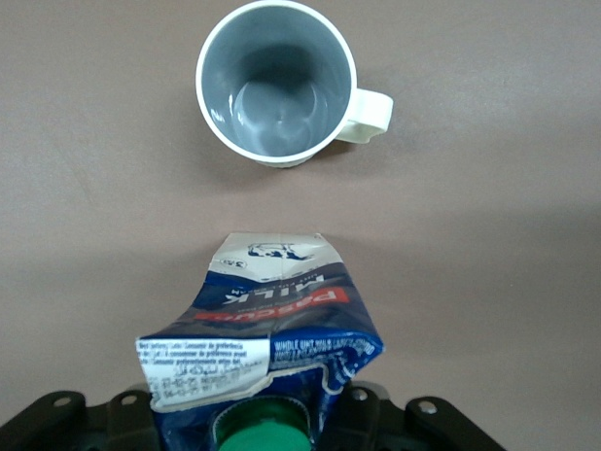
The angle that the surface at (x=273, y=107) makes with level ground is 6°.
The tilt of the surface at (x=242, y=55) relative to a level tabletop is 88°.
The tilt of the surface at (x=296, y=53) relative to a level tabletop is 85°.
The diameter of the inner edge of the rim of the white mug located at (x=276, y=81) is 7.6 cm.
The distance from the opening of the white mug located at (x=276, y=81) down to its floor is 9.0 cm.
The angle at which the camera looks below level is 85°.
